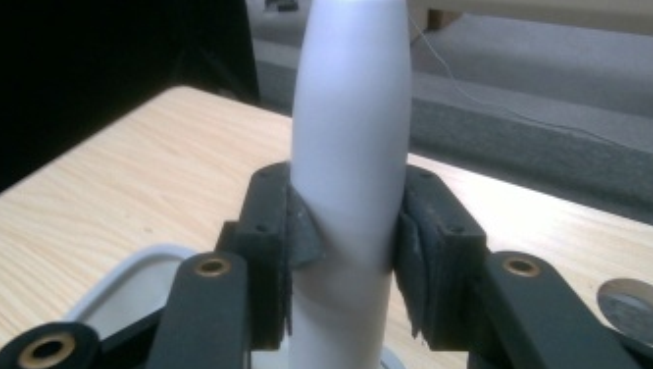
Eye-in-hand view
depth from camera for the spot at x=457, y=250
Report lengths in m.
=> 0.074 m
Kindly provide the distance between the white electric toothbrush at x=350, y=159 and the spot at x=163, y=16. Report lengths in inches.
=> 47.2 in
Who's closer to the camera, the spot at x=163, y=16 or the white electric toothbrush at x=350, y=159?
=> the white electric toothbrush at x=350, y=159
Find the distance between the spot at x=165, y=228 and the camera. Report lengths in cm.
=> 37.7 cm
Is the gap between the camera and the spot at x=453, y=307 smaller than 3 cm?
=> no
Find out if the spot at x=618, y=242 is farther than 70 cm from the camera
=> no
